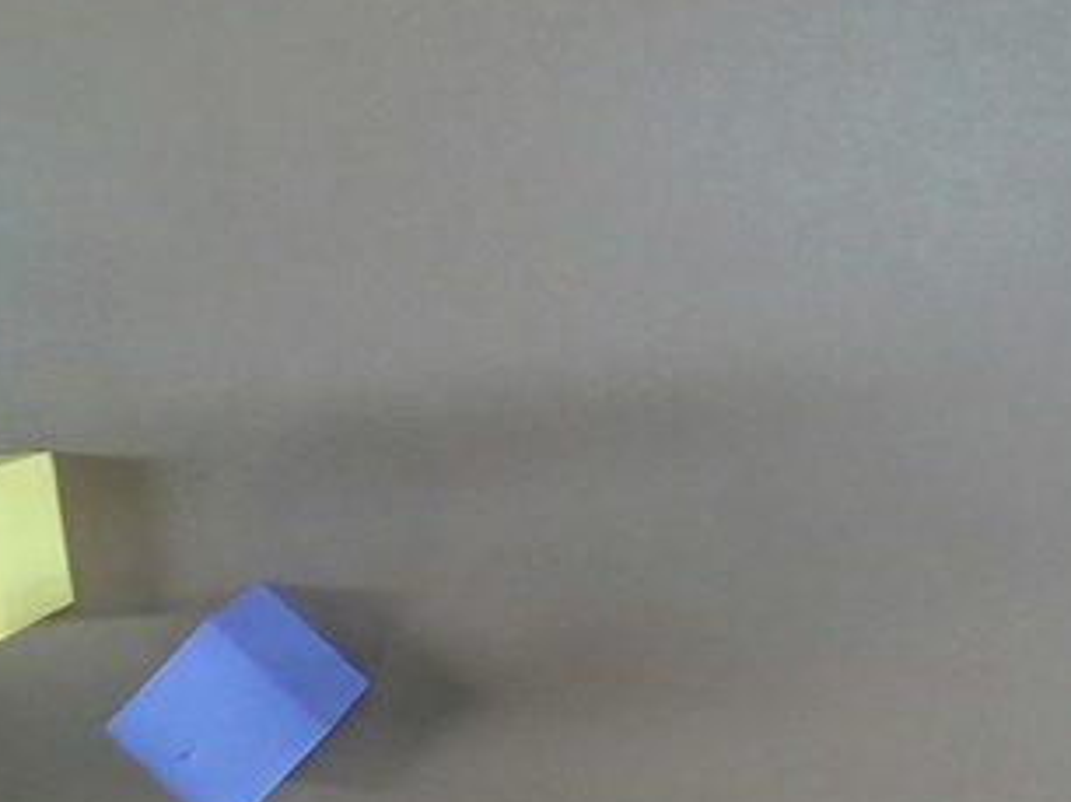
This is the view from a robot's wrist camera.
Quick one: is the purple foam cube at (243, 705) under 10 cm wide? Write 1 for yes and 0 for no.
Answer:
1
